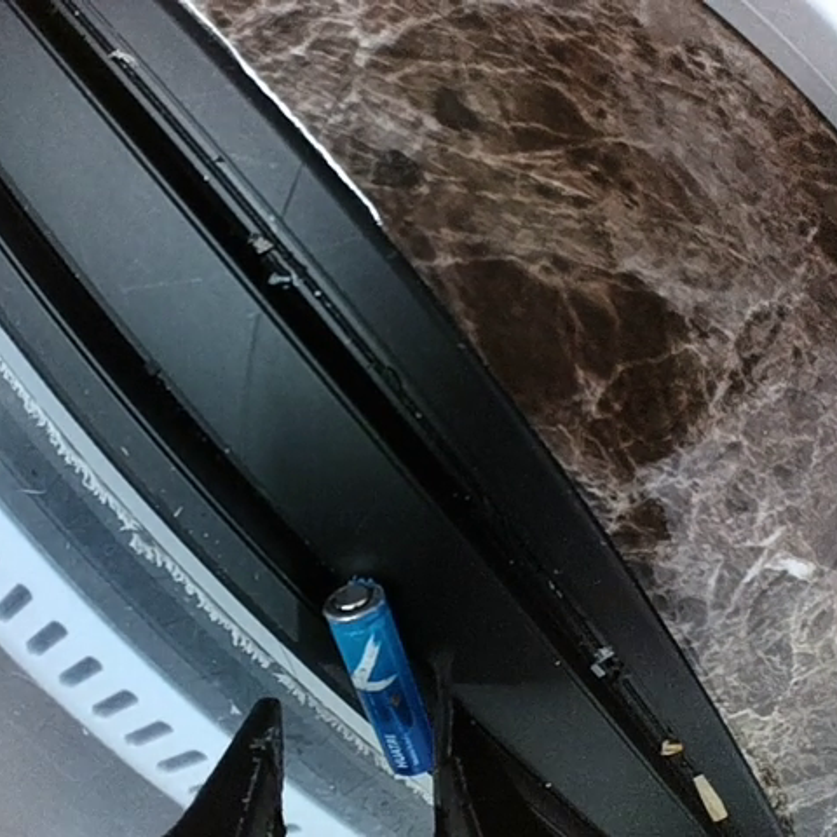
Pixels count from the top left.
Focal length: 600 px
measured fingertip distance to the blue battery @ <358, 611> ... 0.02 meters
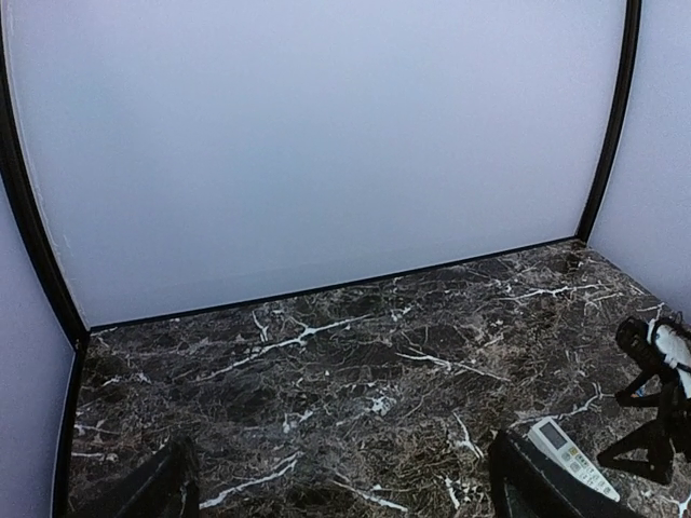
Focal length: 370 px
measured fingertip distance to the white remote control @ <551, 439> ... 0.42 meters
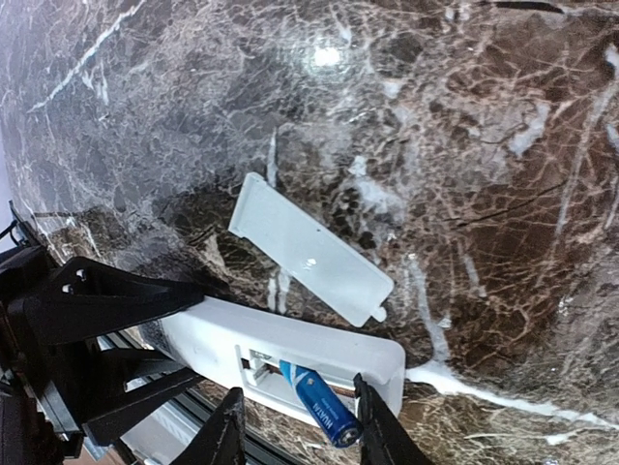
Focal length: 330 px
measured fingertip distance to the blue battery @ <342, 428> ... 0.02 meters
